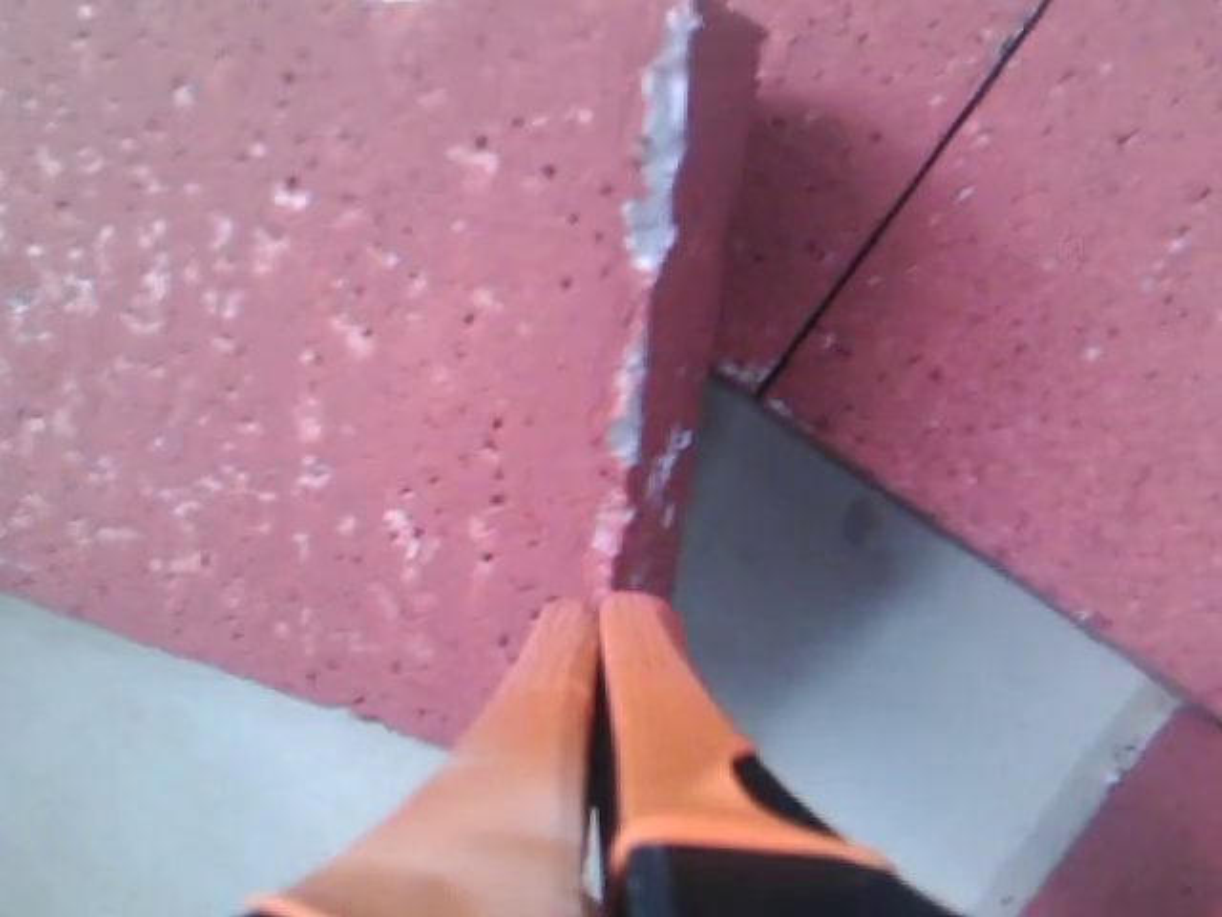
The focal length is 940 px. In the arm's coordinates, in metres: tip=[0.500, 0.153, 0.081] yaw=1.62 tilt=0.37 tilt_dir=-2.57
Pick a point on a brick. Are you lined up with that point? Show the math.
Brick: pixel (1016, 362)
Going straight down, the gripper lands at: (681, 543)
Error right in the image ≈ 0.061 m
Error up in the image ≈ 0.042 m
Image right, in the arm's axes = (cos(yaw), sin(yaw)) = (cos(1.62), sin(1.62)) = (-0.049, 0.999)
Image up, in the arm's axes = (-sin(yaw), cos(yaw)) = (-0.999, -0.049)
Move = error right × image right + error up × image up = 0.061 × (-0.049, 0.999) + 0.042 × (-0.999, -0.049) = (-0.045, 0.059) m
Goal = tip + move = (0.500, 0.153) + (-0.045, 0.059) = (0.455, 0.212) m
Length of the move = √((-0.045)² + 0.059²) = 0.074 m
Lined up (within 0.02 m)? 0.074 ≥ 0.02, so no
